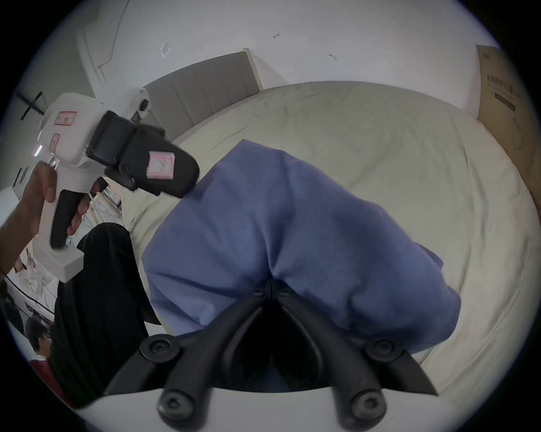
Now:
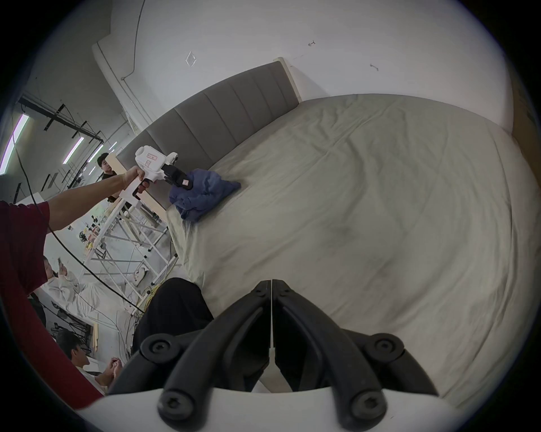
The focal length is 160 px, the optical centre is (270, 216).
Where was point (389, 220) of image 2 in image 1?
[295, 143]
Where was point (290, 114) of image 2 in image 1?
[247, 99]
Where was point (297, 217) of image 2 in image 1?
[212, 157]
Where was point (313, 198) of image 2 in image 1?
[232, 143]
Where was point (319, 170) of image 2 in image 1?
[246, 126]
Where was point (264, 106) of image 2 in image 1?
[224, 92]
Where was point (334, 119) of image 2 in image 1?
[281, 96]
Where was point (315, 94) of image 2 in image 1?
[276, 83]
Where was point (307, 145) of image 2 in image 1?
[246, 114]
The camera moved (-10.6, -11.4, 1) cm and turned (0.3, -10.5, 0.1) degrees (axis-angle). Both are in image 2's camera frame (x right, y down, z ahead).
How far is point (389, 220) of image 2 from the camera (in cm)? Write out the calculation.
In image 1: (295, 143)
Lens distortion: too large to triangulate
Estimated depth ≈ 20.2 cm
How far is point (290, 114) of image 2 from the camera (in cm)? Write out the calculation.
In image 1: (247, 99)
Lens distortion: too large to triangulate
Estimated depth ≈ 80.8 cm
